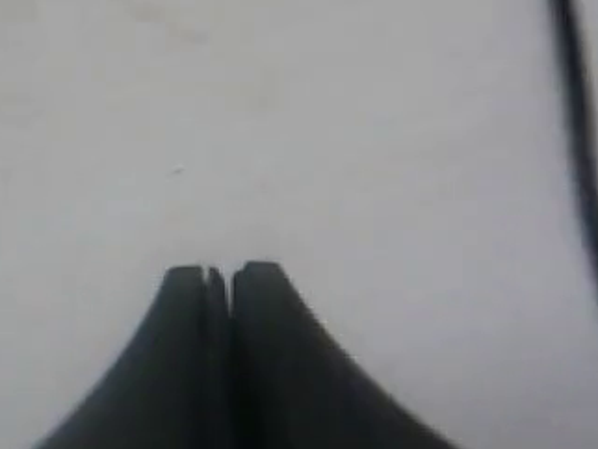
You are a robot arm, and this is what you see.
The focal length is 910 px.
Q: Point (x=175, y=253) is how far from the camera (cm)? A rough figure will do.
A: Approx. 29 cm.
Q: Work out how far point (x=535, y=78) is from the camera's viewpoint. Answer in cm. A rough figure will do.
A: Approx. 29 cm.
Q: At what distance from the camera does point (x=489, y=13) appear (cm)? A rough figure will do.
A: Approx. 30 cm.
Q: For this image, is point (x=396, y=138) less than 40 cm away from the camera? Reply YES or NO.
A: YES.
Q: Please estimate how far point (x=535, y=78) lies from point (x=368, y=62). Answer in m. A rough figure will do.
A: Approx. 0.05 m.
